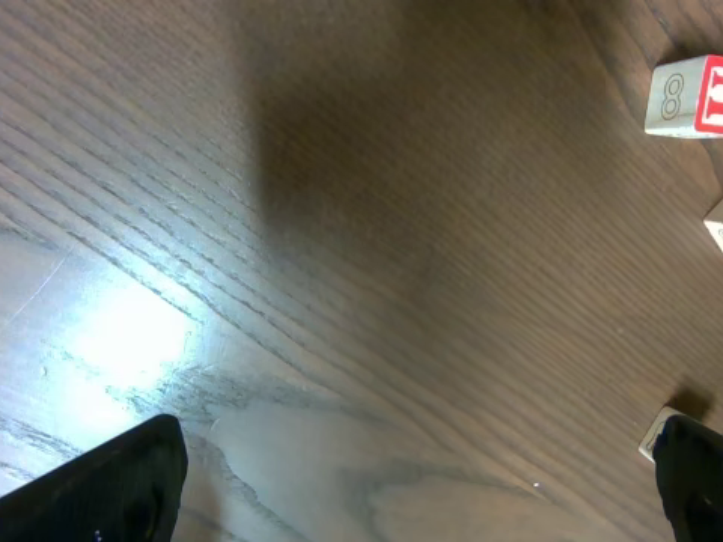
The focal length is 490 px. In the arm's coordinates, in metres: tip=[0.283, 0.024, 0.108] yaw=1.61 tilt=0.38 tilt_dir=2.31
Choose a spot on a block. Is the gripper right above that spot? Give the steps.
Block: at (705, 88)
Going straight down, the gripper lands at: (331, 291)
Offset right in the image ≈ 0.150 m
Offset up in the image ≈ 0.086 m
Image right, in the arm's axes = (cos(yaw), sin(yaw)) = (cos(1.61), sin(1.61)) = (-0.039, 0.999)
Image up, in the arm's axes = (-sin(yaw), cos(yaw)) = (-0.999, -0.039)
Move = offset right × image right + offset up × image up = 0.150 × (-0.039, 0.999) + 0.086 × (-0.999, -0.039) = (-0.092, 0.146) m
Goal = tip + move = (0.283, 0.024) + (-0.092, 0.146) = (0.191, 0.170) m
Distance to move = √((-0.092)² + 0.146²) = 0.173 m
Lined up (within 0.02 m)? 0.173 ≥ 0.02, so no
